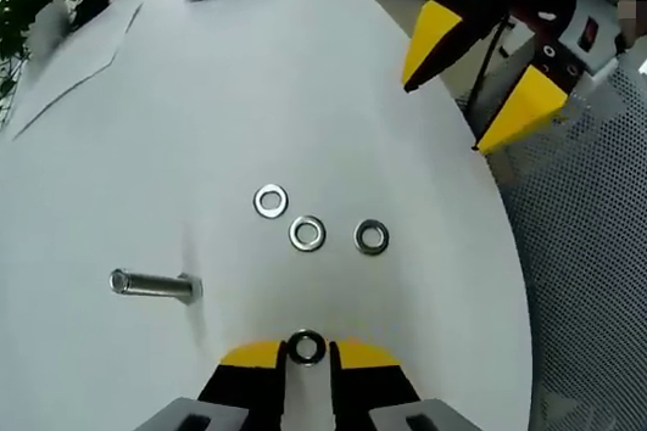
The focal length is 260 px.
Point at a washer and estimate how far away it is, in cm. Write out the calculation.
Location: (268, 212)
Opposite edges: (254, 201), (286, 201)
Size in pixels = 286 - 254 = 32 px
True size ≈ 1.9 cm
Distance = focal length × true size / size in pixels = 260 × 1.9 / 32 = 15.4 cm
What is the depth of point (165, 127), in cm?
16.2
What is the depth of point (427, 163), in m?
0.148
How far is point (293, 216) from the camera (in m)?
0.141
